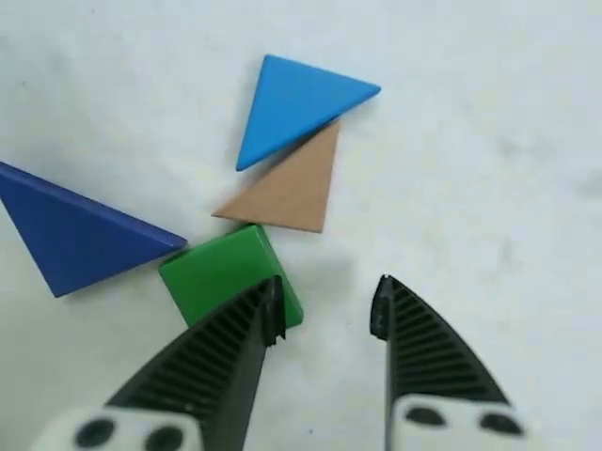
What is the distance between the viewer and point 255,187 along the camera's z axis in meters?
0.13

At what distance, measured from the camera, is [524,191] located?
126 millimetres

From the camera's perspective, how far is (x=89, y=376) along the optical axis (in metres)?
0.16

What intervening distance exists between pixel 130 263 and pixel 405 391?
0.09 metres

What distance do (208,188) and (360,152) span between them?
50 mm

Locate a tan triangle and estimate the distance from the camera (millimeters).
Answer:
(286, 188), 125 millimeters

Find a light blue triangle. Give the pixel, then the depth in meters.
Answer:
(297, 109), 0.117 meters

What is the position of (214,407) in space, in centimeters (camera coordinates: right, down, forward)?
(-1.9, 3.5, 8.1)

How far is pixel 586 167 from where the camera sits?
0.12 metres

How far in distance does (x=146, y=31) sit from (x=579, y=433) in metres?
0.19

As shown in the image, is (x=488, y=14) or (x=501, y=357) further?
(x=501, y=357)

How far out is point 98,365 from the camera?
0.16 metres

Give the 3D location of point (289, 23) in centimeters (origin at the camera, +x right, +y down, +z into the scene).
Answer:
(-0.7, -5.8, 12.3)

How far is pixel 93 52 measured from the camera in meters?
0.13

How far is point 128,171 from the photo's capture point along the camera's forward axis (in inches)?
5.42

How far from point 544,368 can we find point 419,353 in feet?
0.23

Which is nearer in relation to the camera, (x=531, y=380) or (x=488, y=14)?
(x=488, y=14)

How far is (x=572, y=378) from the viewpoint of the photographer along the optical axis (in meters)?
0.14
